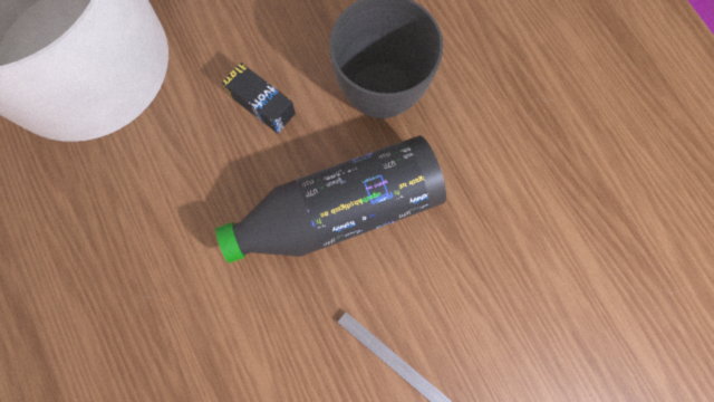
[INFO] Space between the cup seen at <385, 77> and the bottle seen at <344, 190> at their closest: 24 mm
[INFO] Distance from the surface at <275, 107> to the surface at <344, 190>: 106 mm
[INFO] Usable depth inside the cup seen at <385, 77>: 77 mm
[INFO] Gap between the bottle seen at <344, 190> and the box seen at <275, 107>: 56 mm
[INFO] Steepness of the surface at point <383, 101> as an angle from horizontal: 89 deg
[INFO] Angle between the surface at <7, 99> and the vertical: 0 deg
